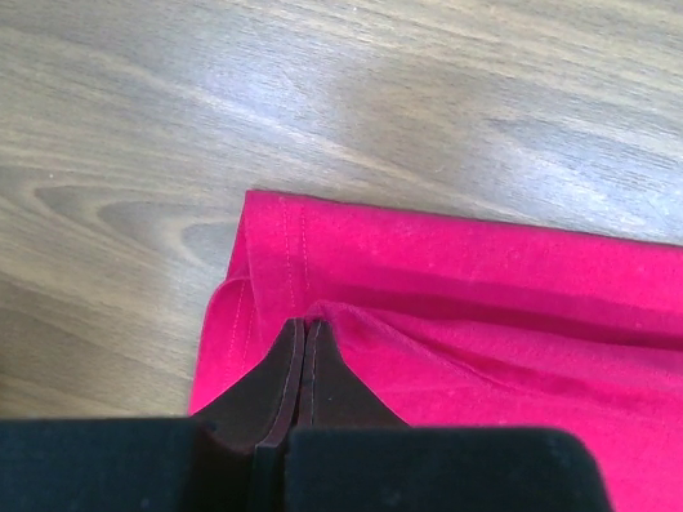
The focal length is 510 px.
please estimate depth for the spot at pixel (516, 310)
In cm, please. 20.2 cm
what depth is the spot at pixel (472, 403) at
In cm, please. 21.6 cm
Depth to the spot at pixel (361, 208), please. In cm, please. 19.6 cm
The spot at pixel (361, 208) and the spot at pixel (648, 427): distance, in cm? 15.4 cm
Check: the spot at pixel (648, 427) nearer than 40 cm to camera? Yes
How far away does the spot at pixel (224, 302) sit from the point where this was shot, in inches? 8.2 in
